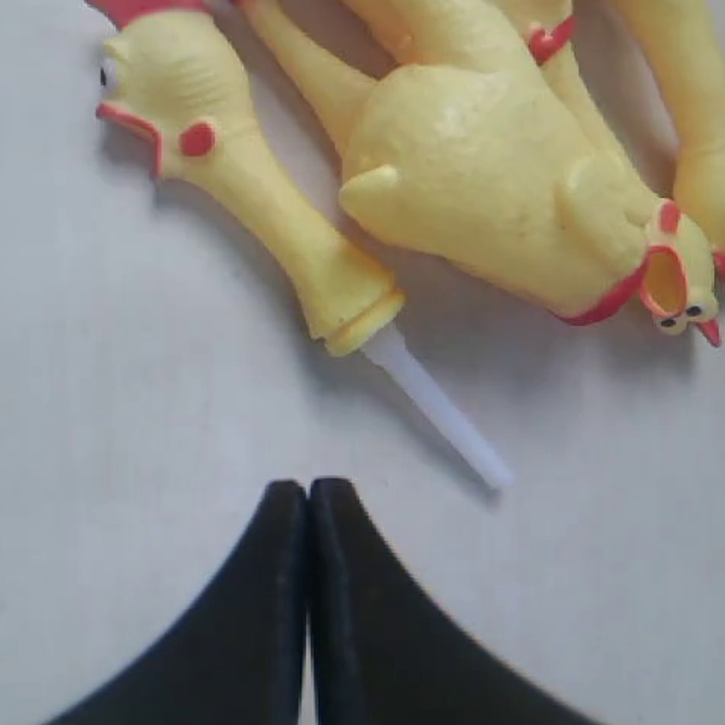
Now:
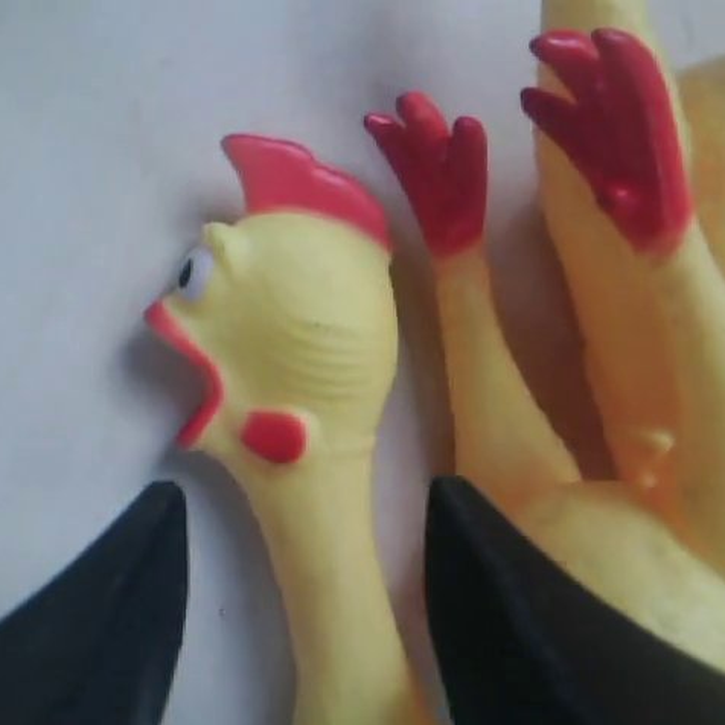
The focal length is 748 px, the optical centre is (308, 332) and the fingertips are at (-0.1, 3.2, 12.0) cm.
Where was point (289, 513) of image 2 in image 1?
[228, 178]
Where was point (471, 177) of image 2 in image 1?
out of view
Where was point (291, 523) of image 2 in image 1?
[231, 182]
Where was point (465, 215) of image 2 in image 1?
out of view
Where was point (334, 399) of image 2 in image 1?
[216, 101]
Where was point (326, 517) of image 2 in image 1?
[249, 170]
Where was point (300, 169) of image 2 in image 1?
out of view
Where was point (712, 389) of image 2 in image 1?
out of view
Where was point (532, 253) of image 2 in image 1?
out of view
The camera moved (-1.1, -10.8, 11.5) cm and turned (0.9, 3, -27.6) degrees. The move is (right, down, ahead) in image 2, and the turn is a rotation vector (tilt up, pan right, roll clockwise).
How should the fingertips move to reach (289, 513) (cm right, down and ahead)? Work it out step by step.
Same point in image 1: (228, 178)
Lens distortion: small
Without the rotation = (228, 178) rotated by (-0.9, -3, 27.6) degrees = (268, 160)
Shift in y = 160 − 513 = -353 px
Pixels from centre = 160 − 332 = -172 px
Depth = (focal length × move down − pixels from centre × move ahead) ÷ shift = (748 × (-10.8) − (-172) × 11.5) ÷ (-353) = (-8078.4 − (-1978)) ÷ (-353) = -6100.4 ÷ (-353) = 17.3 cm
Right of the camera = (x − centre x) × depth ÷ focal length = (289 − 308) × 17.3 ÷ 748 = -0.4 cm
Down from the camera = (y − centre y) × depth ÷ focal length = (513 − 332) × 17.3 ÷ 748 = 4.2 cm
From the fingertips = (right, down, depth) − fingertips = (-0.4, 4.2, 17.3) − (-0.1, 3.2, 12.0) = (-0.3, 1.0, 5.3) cm
Between the fingers? no
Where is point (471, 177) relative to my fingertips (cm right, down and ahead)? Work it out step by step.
Same point in image 1: out of view, so can't triangulate
Depth ≈ 17.4 cm
Right of the camera = (x − centre x) × depth ÷ focal length = (471 − 308) × 17.4 ÷ 748 = 3.8 cm
Down from the camera = (y − centre y) × depth ÷ focal length = (177 − 332) × 17.4 ÷ 748 = -3.6 cm
From the fingertips = (right, down, depth) − fingertips = (3.8, -3.6, 17.4) − (-0.1, 3.2, 12.0) = (3.9, -6.8, 5.4) cm
Between the fingers? no
